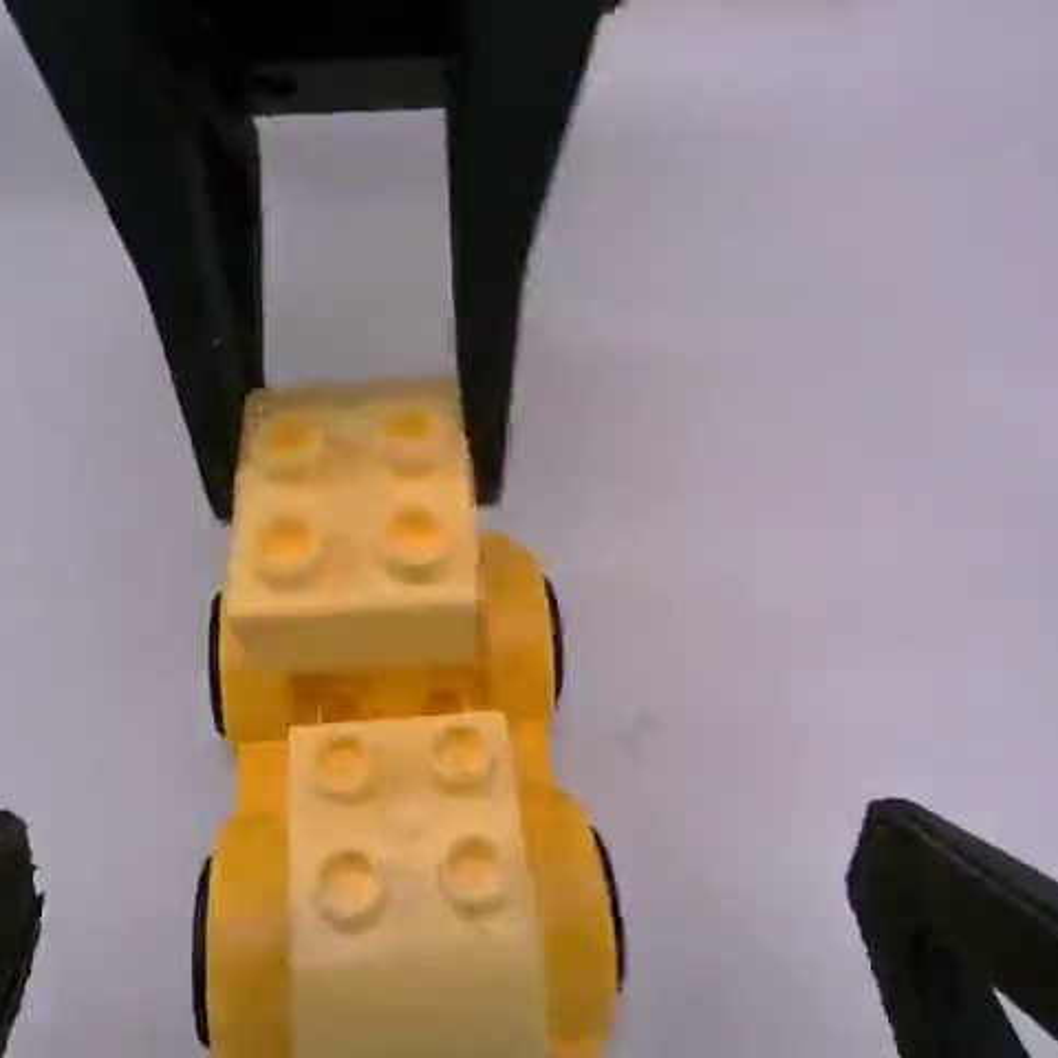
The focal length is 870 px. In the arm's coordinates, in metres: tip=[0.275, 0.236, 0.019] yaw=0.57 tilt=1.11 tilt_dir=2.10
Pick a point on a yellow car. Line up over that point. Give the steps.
Yellow car: pixel (247, 924)
Spot straight below the gripper: (436, 910)
Offset right in the picture ≈ -0.024 m
Offset up in the picture ≈ -0.001 m
Picture right, in the arm's axes = (cos(yaw), sin(yaw)) = (cos(0.57), sin(0.57)) = (0.842, 0.540)
Picture up, in the arm's axes = (-sin(yaw), cos(yaw)) = (-0.540, 0.842)
Move = offset right · picture right + offset up · picture up = -0.024 · (0.842, 0.540) + (-0.001) · (-0.540, 0.842) = (-0.020, -0.014) m
Target = tip + move = (0.275, 0.236) + (-0.020, -0.014) = (0.255, 0.222) m
Distance to move = √((-0.020)² + (-0.014)²) = 0.024 m
Lined up before the move (within 0.02 m)? 0.024 ≥ 0.02, so no
